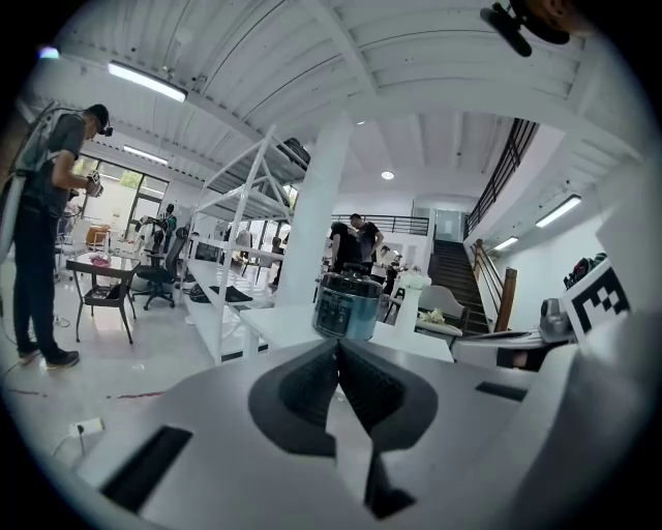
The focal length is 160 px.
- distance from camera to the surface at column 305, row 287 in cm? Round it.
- About 125cm.
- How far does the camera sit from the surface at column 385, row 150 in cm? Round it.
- About 492cm.
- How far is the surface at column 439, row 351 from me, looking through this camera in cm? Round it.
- About 55cm.
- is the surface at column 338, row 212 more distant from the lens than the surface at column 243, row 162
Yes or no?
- Yes.
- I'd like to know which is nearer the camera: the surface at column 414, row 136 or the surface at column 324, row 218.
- The surface at column 324, row 218.
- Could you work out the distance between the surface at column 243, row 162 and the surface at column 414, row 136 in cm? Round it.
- About 544cm.
